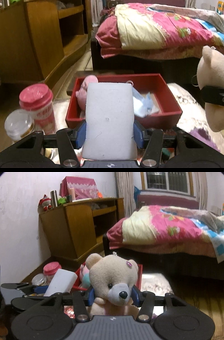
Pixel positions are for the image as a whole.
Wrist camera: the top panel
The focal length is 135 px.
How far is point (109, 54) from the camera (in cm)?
56.0
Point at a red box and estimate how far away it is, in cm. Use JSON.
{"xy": [170, 115], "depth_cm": 29.8}
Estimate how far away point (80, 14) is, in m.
1.33
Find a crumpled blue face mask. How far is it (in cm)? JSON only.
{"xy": [143, 104], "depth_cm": 30.5}
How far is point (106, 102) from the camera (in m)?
0.16
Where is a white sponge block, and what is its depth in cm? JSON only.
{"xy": [109, 120], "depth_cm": 14.5}
